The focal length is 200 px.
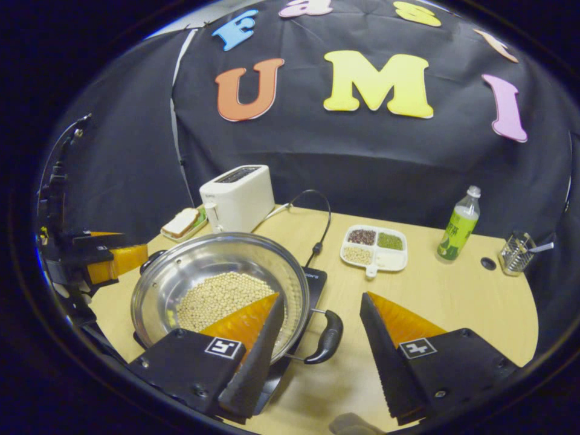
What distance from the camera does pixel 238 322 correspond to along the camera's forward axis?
3.89 inches

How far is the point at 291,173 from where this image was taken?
69.0 cm

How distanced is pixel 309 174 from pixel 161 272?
1.866 ft

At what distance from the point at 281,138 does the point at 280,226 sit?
0.356 meters

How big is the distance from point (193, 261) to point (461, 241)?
536mm

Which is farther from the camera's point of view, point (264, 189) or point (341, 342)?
point (264, 189)

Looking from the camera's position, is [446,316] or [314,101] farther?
[314,101]

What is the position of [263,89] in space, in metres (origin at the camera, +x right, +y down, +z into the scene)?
(-0.121, -0.520, 0.551)

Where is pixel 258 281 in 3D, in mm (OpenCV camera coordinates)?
(-50, 108, 276)

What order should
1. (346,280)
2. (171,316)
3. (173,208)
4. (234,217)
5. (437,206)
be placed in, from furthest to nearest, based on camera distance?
(173,208), (437,206), (234,217), (346,280), (171,316)

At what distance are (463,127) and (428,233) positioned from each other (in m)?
0.420

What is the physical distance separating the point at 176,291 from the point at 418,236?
58.1 cm

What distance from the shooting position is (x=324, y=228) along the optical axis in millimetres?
524

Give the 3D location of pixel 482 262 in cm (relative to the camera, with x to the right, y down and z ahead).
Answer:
(49.5, 13.4, 30.1)

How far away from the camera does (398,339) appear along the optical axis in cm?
6.8

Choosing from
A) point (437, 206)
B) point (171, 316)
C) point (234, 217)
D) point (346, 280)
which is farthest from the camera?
point (437, 206)

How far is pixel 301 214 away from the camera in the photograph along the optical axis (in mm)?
601

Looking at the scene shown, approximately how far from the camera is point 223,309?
23.7 centimetres

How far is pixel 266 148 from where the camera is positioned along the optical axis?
67.1cm

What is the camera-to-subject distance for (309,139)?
59.9 cm

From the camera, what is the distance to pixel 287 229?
1.729 feet

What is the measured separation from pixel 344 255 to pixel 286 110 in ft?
1.812

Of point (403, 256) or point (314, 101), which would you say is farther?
point (314, 101)
